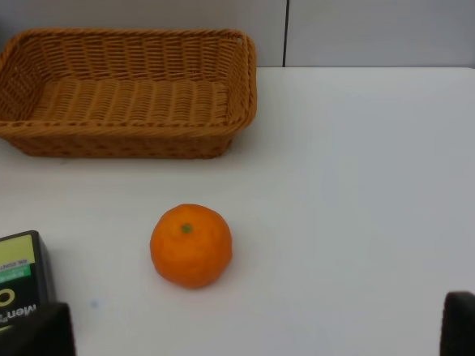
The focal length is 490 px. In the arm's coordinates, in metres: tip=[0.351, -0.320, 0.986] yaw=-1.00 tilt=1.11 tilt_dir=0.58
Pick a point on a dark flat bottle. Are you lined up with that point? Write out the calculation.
Dark flat bottle: at (10, 280)
Where the gripper would land if lowered vertically: below the picture
Error right in the picture ≈ -0.197 m
Error up in the picture ≈ 0.159 m
Picture right, in the arm's axes = (cos(yaw), sin(yaw)) = (cos(-1.00), sin(-1.00)) = (0.540, -0.841)
Picture up, in the arm's axes = (-sin(yaw), cos(yaw)) = (0.841, 0.540)
Move = error right * picture right + error up * picture up = -0.197 * (0.540, -0.841) + 0.159 * (0.841, 0.540) = (0.027, 0.252) m
Target = tip + move = (0.351, -0.320) + (0.027, 0.252) = (0.378, -0.068) m
Length of the move = sqrt(0.027^2 + 0.252^2) = 0.253 m
Lined up (within 0.02 m)? 0.253 >= 0.02, so no
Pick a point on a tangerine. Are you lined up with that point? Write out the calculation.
Tangerine: at (190, 246)
Where the gripper would land if lowered vertically: below the picture
Error right in the picture ≈ -0.050 m
Error up in the picture ≈ 0.178 m
Picture right, in the arm's axes = (cos(yaw), sin(yaw)) = (cos(-1.00), sin(-1.00)) = (0.540, -0.841)
Picture up, in the arm's axes = (-sin(yaw), cos(yaw)) = (0.841, 0.540)
Move = error right * picture right + error up * picture up = -0.050 * (0.540, -0.841) + 0.178 * (0.841, 0.540) = (0.123, 0.138) m
Target = tip + move = (0.351, -0.320) + (0.123, 0.138) = (0.474, -0.182) m
Length of the move = sqrt(0.123^2 + 0.138^2) = 0.185 m
Lined up (within 0.02 m)? 0.185 >= 0.02, so no
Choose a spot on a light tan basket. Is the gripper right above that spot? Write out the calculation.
Light tan basket: at (121, 138)
Where the gripper would land if lowered vertically: below the picture
Error right in the picture ≈ -0.133 m
Error up in the picture ≈ 0.326 m
Picture right, in the arm's axes = (cos(yaw), sin(yaw)) = (cos(-1.00), sin(-1.00)) = (0.540, -0.841)
Picture up, in the arm's axes = (-sin(yaw), cos(yaw)) = (0.841, 0.540)
Move = error right * picture right + error up * picture up = -0.133 * (0.540, -0.841) + 0.326 * (0.841, 0.540) = (0.202, 0.288) m
Target = tip + move = (0.351, -0.320) + (0.202, 0.288) = (0.553, -0.032) m
Length of the move = sqrt(0.202^2 + 0.288^2) = 0.352 m
Lined up (within 0.02 m)? 0.352 >= 0.02, so no
